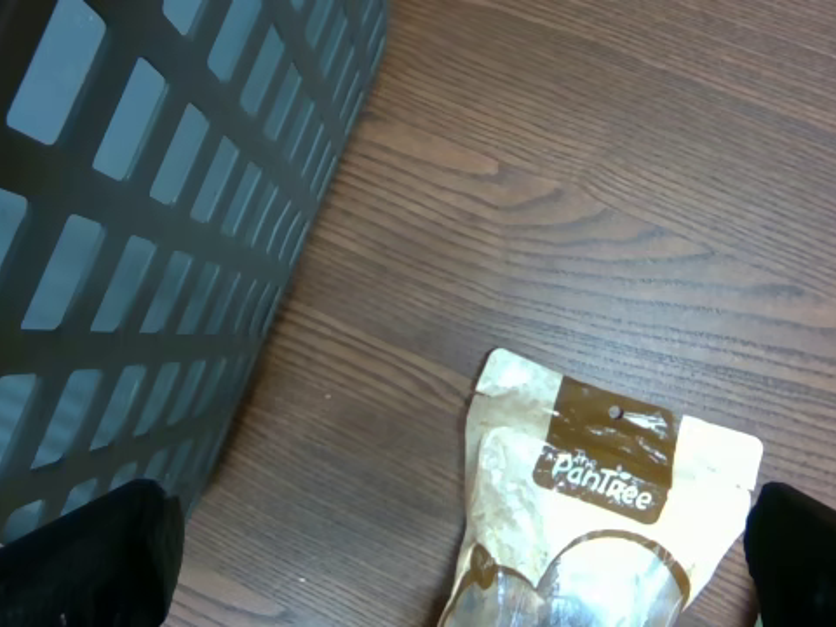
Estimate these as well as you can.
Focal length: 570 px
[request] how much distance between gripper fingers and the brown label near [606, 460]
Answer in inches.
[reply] 9
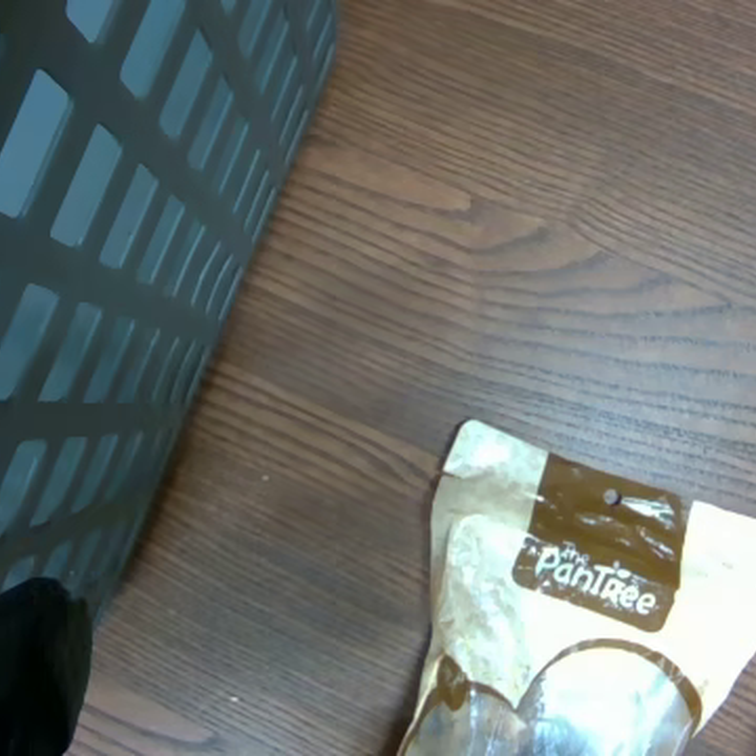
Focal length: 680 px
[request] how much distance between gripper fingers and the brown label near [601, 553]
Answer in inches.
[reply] 9
